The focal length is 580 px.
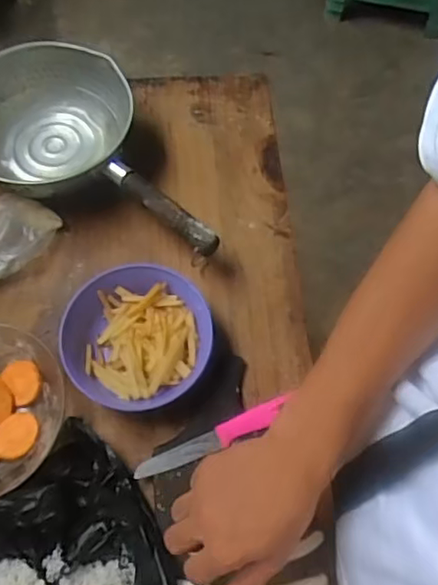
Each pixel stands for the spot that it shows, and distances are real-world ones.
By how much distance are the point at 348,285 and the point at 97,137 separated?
116.4 centimetres

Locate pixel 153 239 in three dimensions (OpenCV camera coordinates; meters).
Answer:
(-0.079, -0.064, 0.699)

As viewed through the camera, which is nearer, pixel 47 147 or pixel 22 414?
pixel 22 414

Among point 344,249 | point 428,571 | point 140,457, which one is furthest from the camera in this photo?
point 344,249

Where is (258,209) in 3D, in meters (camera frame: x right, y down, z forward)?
(0.048, -0.103, 0.722)

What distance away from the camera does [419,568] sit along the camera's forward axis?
1.238 ft

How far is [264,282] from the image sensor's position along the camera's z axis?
2.198 feet

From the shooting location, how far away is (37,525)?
1.676 feet

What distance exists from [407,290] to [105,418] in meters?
0.340

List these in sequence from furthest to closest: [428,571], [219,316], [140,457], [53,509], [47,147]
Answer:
1. [47,147]
2. [219,316]
3. [140,457]
4. [53,509]
5. [428,571]

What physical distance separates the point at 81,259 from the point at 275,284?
0.759ft

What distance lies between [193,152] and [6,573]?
1.693 feet

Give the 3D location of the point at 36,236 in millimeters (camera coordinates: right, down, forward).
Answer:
(-214, -65, 676)

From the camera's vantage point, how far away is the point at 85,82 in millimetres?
773

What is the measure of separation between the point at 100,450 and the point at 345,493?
0.226m

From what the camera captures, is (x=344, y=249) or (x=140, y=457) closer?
(x=140, y=457)

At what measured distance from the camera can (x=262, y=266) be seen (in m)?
0.680

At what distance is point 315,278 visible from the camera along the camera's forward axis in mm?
1751

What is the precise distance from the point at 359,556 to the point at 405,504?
0.098m

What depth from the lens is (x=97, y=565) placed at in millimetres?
537

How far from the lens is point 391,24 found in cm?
253.2

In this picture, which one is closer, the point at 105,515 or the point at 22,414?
the point at 105,515

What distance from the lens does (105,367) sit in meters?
0.613
